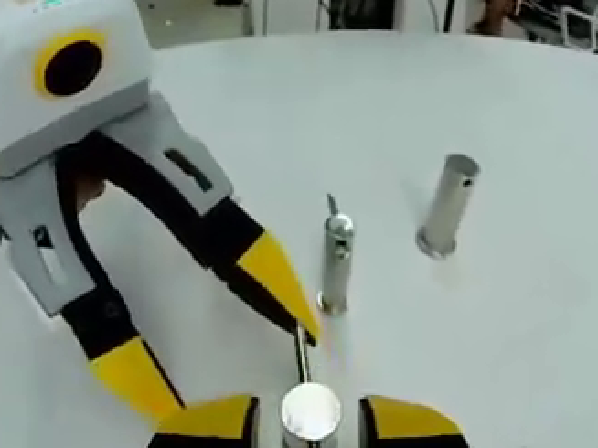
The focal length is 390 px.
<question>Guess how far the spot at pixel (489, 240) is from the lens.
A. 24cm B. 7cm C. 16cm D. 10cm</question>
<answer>A</answer>
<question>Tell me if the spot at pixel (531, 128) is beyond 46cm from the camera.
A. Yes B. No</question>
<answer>B</answer>
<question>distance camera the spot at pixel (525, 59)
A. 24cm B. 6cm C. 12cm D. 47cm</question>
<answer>D</answer>
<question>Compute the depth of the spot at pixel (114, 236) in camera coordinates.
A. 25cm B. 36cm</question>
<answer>A</answer>
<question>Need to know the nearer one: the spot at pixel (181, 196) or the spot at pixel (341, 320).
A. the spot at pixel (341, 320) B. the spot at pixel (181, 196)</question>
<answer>B</answer>
